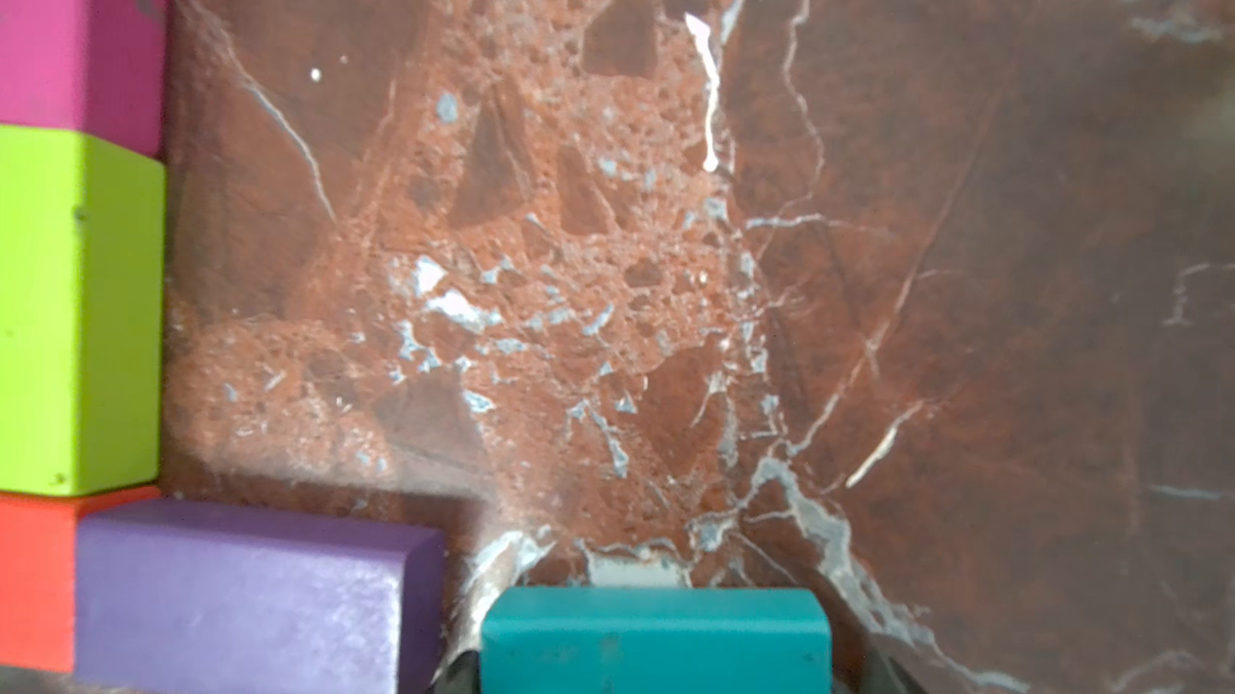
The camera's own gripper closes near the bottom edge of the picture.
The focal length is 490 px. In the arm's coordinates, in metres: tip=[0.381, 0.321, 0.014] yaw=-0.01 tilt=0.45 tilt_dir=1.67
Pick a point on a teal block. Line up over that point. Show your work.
Teal block: at (656, 690)
Where the gripper would land: (674, 671)
Offset right in the picture ≈ -0.003 m
Offset up in the picture ≈ 0.003 m
Picture right, in the arm's axes = (cos(yaw), sin(yaw)) = (cos(-0.01), sin(-0.01)) = (1.000, -0.010)
Picture up, in the arm's axes = (-sin(yaw), cos(yaw)) = (0.010, 1.000)
Move = offset right * picture right + offset up * picture up = -0.003 * (1.000, -0.010) + 0.003 * (0.010, 1.000) = (-0.003, 0.003) m
New position = tip + move = (0.381, 0.321) + (-0.003, 0.003) = (0.378, 0.324) m
Distance to move = sqrt((-0.003)^2 + 0.003^2) = 0.004 m
Lined up before the move (within 0.02 m)? 0.004 < 0.02, so yes
